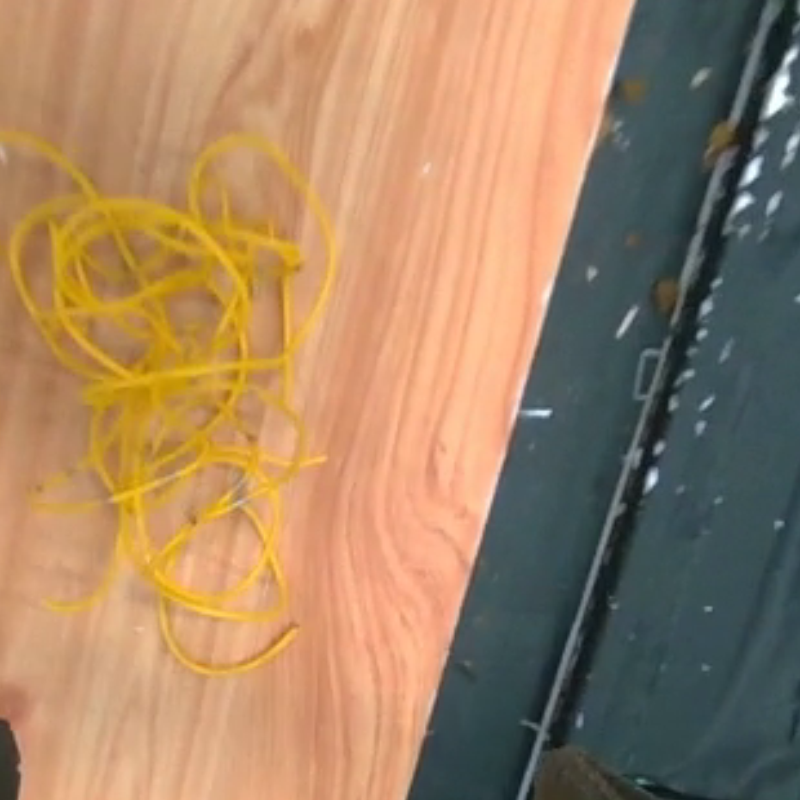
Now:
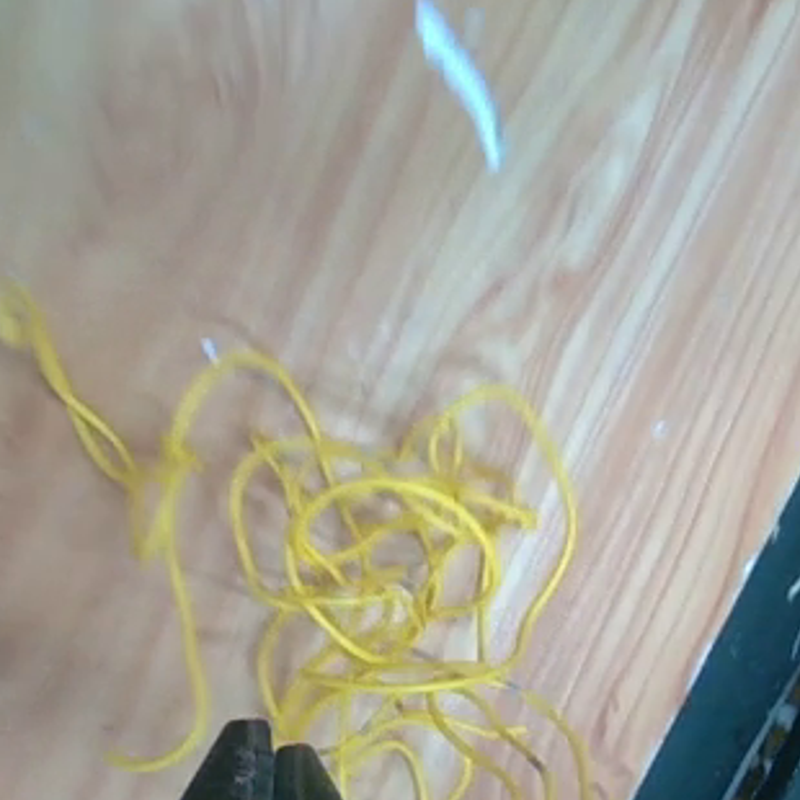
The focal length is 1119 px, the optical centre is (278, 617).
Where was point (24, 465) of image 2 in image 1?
out of view
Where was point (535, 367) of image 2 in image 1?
[296, 125]
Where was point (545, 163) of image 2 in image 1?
out of view
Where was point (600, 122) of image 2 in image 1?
out of view
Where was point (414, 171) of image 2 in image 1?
out of view
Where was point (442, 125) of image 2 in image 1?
out of view
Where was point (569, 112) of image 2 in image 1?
out of view
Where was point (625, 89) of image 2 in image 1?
out of view
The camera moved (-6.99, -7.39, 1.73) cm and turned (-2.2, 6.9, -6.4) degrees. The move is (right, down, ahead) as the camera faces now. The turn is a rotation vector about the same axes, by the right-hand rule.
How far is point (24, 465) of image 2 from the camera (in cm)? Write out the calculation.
Same point in image 1: out of view, so can't triangulate
Depth ~ 23.8 cm
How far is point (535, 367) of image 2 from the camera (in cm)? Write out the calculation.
Same point in image 1: (296, 125)
Lens distortion: small
With the camera's turn undone = (296, 125) rotated by (2.2, -6.9, 6.4) degrees = (219, 69)
Shift in x = 219 - 535 = -316 px
Pixels from centre = 219 - 278 = -59 px
Depth = (focal length * move right - pixels from centre * move ahead) / shift = (1119 * (-6.99) - (-59) * 1.73) / (-316) = (-7821.81 - (-102.07)) / (-316) = -7719.74 / (-316) = 24.4 cm
